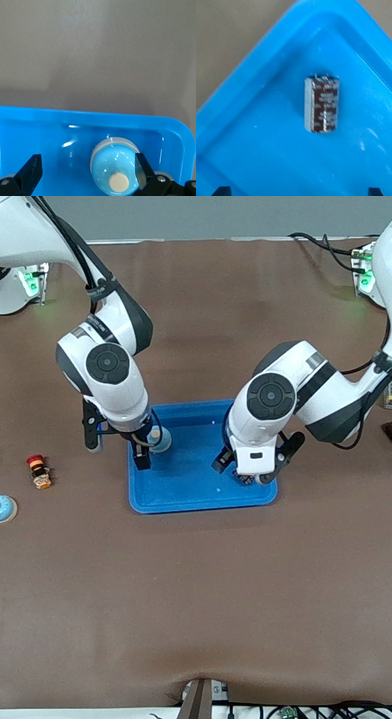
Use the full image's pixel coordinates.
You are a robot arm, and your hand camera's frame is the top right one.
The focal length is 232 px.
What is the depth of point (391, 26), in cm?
19.6
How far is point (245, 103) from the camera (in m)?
0.22
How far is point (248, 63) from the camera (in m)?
0.18
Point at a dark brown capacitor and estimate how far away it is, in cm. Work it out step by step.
Pixel: (321, 104)
Edge pixels: (304, 103), (337, 104)
Span in the image = sqrt((337 - 304)^2 + (104 - 103)^2) = 33 px
Physical span ≈ 2.8 cm
Depth = focal length * physical span / span in the image = 232 * 2.8 / 33 = 19.7 cm
